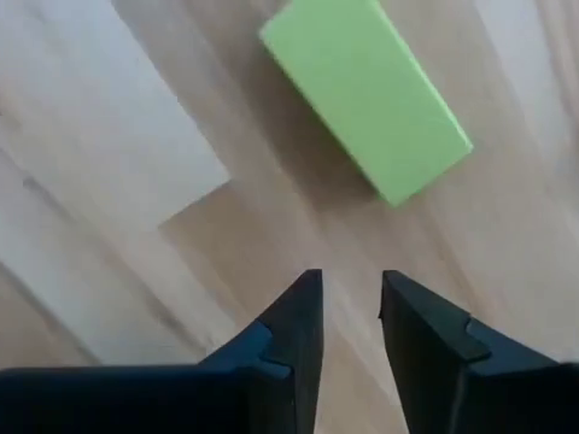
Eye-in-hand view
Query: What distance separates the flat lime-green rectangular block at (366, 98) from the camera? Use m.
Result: 0.101 m.
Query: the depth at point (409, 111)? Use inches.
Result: 4.0 in.
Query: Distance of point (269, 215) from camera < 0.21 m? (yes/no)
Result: Yes.
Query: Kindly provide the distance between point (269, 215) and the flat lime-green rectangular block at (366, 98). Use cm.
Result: 5.3 cm.
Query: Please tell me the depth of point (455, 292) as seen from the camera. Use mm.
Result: 141 mm.
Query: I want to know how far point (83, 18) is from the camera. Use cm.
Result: 11.9 cm.
